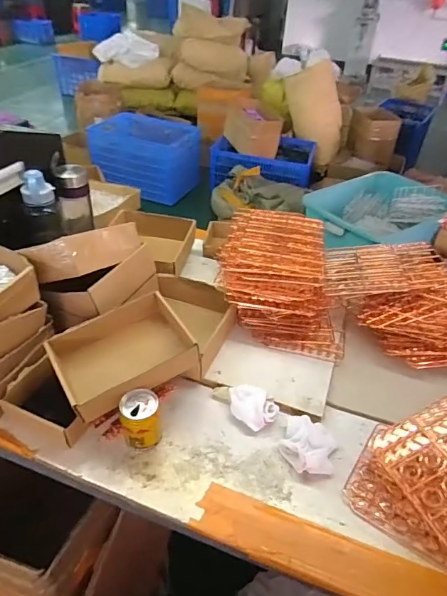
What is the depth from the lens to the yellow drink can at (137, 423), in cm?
66.4
